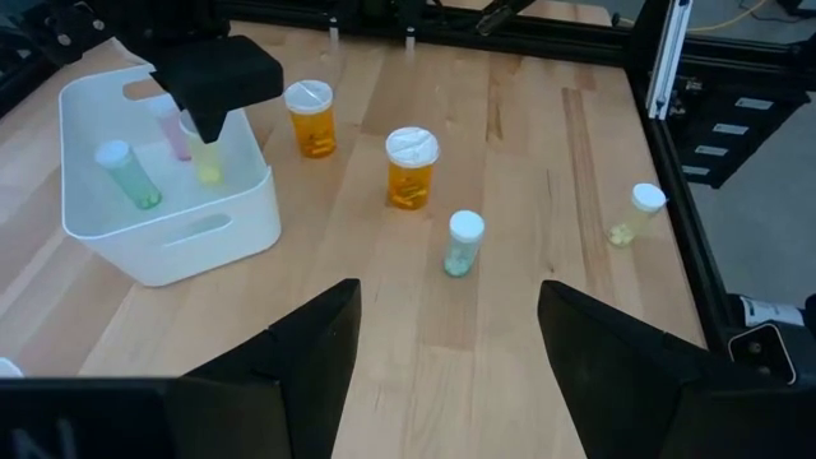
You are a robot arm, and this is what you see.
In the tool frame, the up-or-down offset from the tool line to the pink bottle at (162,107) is 3.6 cm up.
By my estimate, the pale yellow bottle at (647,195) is 34.3 cm from the camera.
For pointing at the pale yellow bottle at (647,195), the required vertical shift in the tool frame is down.
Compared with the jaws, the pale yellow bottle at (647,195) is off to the right.
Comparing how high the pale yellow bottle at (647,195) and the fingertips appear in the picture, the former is higher.
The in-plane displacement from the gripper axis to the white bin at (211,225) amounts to 16.0 cm left and 4.3 cm down.
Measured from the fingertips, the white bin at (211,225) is 25.3 cm away.
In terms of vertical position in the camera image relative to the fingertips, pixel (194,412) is further down.
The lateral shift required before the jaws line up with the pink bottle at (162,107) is 23.8 cm left.
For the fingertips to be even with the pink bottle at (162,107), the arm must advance 29.2 cm.
